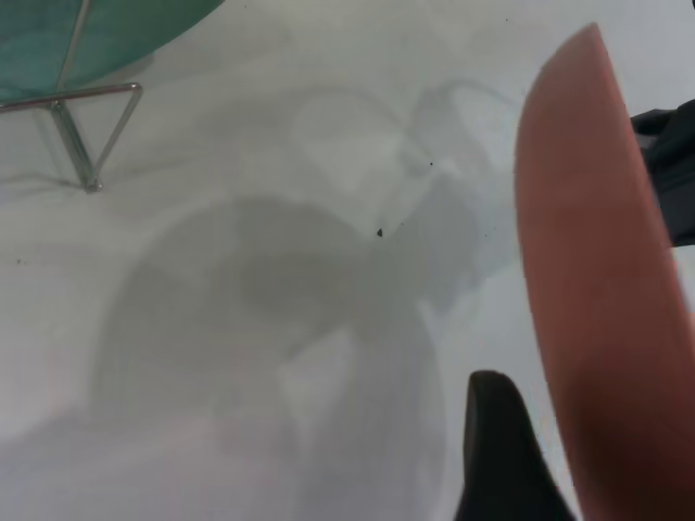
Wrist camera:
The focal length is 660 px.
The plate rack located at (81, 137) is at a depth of 29.8 centimeters.
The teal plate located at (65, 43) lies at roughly 26.8 centimeters from the camera.
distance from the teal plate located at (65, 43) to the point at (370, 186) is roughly 18.2 centimeters
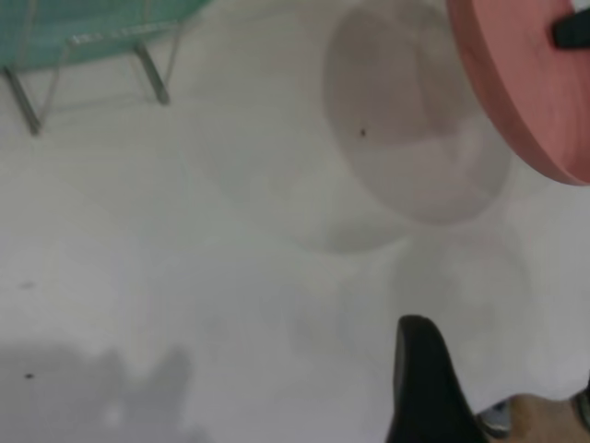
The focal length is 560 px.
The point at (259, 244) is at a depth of 39.9 centimeters.
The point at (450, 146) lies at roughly 49.8 centimeters from the camera.
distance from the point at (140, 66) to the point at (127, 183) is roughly 8.5 centimeters
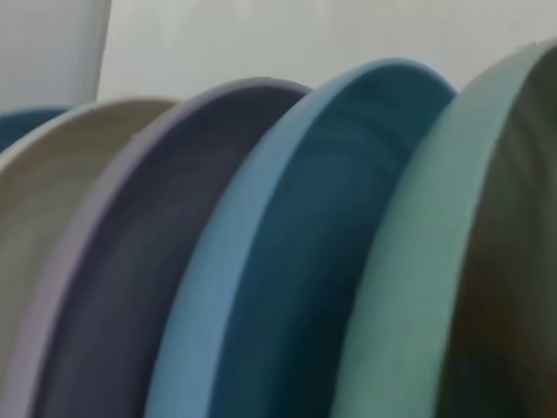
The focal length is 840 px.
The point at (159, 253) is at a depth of 18.7 centimeters.
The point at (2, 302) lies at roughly 20.6 centimeters from the camera.
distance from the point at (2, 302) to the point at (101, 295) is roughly 4.7 centimeters
